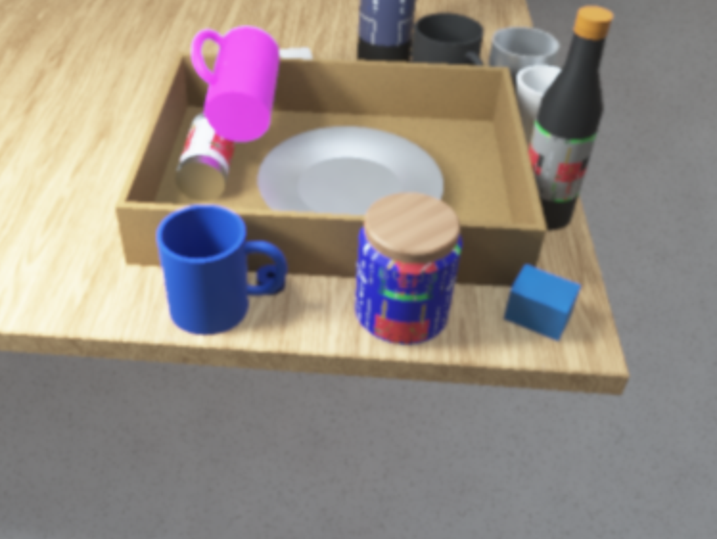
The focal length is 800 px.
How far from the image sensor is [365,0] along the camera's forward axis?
1030 mm

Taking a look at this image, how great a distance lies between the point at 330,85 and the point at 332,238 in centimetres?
29.3

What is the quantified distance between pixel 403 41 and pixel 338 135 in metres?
0.21

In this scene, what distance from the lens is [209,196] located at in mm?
853

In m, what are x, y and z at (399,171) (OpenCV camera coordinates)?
(0.046, -0.111, 0.905)

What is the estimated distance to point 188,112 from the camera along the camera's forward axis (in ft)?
3.23

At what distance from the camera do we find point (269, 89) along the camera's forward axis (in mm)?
852

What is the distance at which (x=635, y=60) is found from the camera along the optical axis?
8.115 feet

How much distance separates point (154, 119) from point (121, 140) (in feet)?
0.39

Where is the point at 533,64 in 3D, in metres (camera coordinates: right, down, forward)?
(0.210, -0.246, 0.959)

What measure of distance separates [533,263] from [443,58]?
1.106 feet

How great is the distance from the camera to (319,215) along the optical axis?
0.74 meters

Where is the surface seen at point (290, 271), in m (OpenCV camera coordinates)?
(-0.067, 0.002, 0.784)

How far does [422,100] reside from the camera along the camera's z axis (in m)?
0.98

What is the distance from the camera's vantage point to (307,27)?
1.17 metres

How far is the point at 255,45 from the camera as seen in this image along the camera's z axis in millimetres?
868
